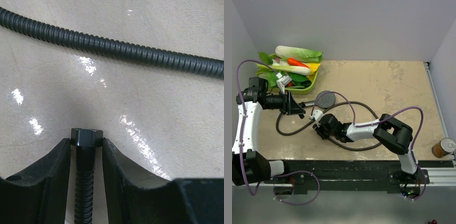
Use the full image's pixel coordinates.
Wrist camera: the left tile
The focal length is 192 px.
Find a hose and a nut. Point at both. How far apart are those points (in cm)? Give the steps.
Hose: pixel (85, 194), depth ≈ 14.2 cm
Nut: pixel (86, 137), depth ≈ 14.0 cm
Gap across the image ≈ 4.3 cm
Depth gap = 14.2 − 14.0 = 0.2 cm
Total distance = √(gap across the image² + depth gap²) = √(4.3² + 0.2²) = 4.3 cm
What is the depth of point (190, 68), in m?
0.14
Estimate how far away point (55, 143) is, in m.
0.16
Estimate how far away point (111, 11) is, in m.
0.16
